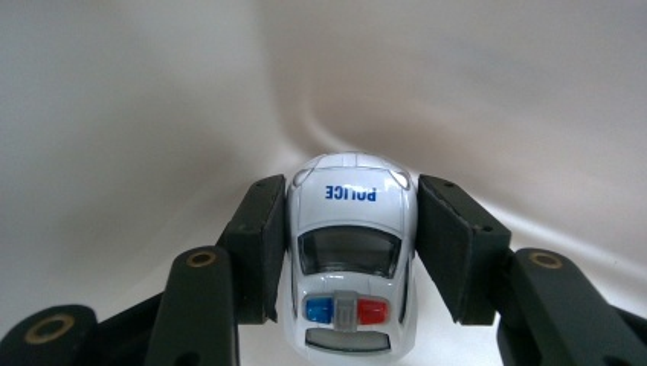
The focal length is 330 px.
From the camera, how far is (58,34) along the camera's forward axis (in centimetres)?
15.2

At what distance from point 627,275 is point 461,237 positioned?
9.4cm

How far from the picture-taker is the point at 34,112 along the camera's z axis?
15.1 cm

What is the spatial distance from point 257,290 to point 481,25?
127 millimetres

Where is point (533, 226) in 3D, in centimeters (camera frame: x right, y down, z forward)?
(8.0, 1.7, 12.5)

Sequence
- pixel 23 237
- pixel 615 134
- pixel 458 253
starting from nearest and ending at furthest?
pixel 458 253, pixel 615 134, pixel 23 237

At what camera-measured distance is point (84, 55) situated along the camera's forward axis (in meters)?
0.150

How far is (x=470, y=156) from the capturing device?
12.7cm

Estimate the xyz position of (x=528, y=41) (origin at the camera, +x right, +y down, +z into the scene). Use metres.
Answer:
(0.080, -0.054, 0.127)

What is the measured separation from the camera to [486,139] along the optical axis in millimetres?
127

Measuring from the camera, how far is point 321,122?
136mm

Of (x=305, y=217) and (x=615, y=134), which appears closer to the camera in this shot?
(x=305, y=217)

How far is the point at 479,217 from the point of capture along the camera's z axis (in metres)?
0.073

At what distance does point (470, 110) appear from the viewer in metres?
0.128

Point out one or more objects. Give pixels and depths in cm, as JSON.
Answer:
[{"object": "white toy police car", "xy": [351, 260], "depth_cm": 8.4}]

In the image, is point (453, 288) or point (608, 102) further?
point (608, 102)

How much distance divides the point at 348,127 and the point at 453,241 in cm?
7.3

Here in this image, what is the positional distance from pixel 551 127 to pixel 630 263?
0.182ft
